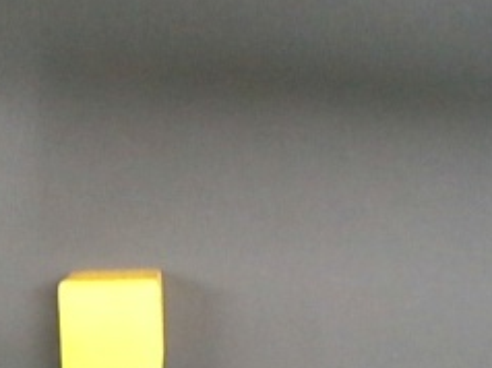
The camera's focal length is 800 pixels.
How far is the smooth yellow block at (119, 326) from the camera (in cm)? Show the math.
Real size ~ 5.0 cm
Opposite edges: (61, 328), (162, 325)
Apparent size = sqrt((162 - 61)**2 + (328 - 325)**2) = 101 px
Distance = focal length * real size / apparent size = 800 * 5.0 / 101 = 39.6 cm
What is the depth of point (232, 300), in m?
0.444
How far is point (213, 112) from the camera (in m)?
0.436
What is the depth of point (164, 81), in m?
0.435
